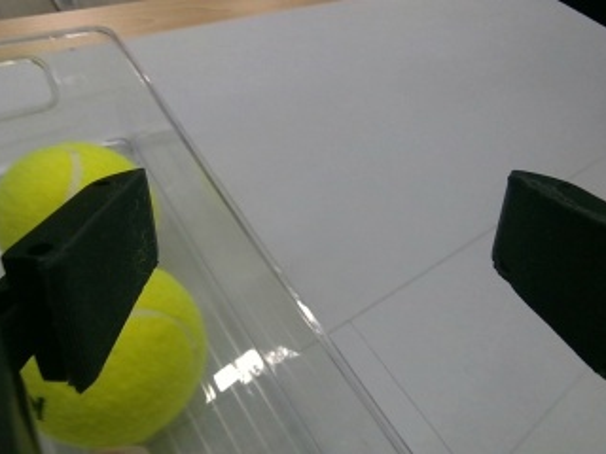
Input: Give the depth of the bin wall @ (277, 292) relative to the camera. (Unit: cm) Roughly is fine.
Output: around 22 cm
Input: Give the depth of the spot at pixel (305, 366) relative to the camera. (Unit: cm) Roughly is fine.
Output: around 20 cm
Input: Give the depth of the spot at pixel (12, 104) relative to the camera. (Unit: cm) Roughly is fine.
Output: around 28 cm
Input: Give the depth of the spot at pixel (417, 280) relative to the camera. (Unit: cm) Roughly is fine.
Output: around 24 cm
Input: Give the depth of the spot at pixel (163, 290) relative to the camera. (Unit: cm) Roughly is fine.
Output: around 15 cm
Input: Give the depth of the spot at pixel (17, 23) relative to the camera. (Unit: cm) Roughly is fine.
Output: around 37 cm
